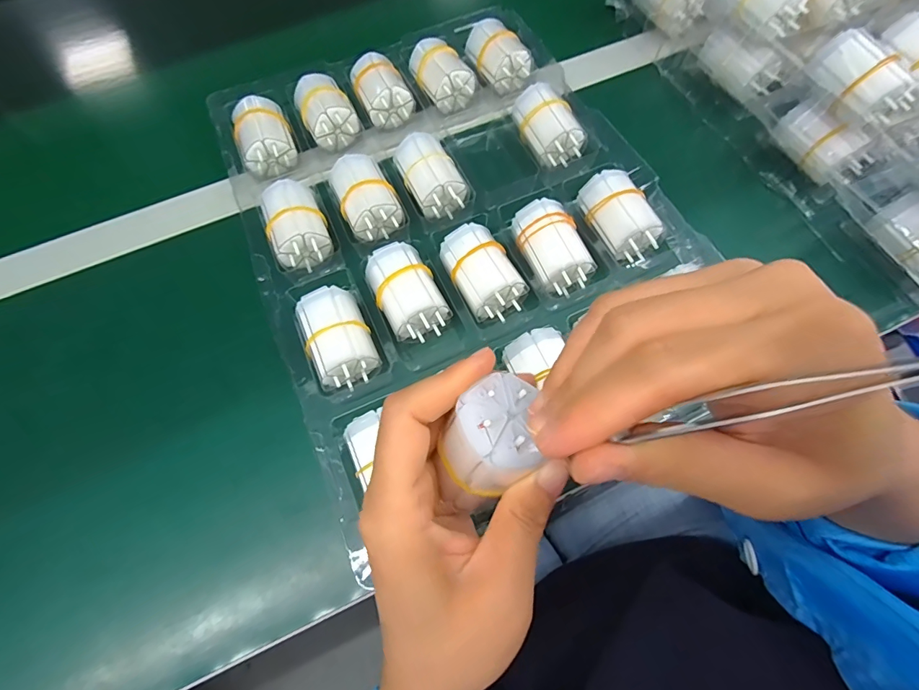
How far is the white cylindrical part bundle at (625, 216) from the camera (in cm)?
30.1
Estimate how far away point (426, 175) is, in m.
0.309
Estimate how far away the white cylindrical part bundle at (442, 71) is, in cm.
37.0
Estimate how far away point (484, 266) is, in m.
0.273
